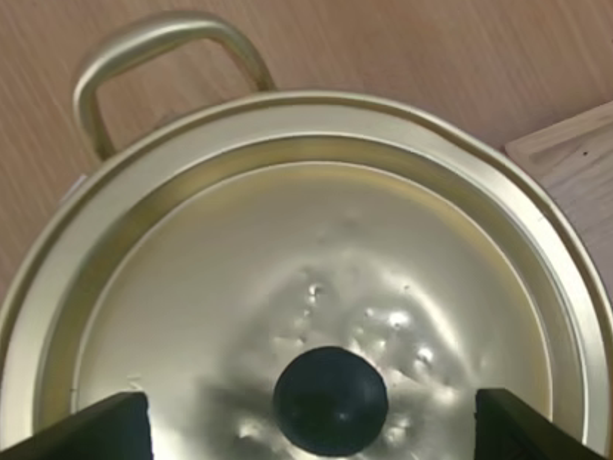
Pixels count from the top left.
### Let me know whether the round black knob exceeds 2.6 inches in width. Answer yes or no.
no

### What's the range from the camera to the round black knob? Tell me briefly.
Around 5 inches.

### Say the depth of the lid. Answer in a sentence.
It's 6 inches away.

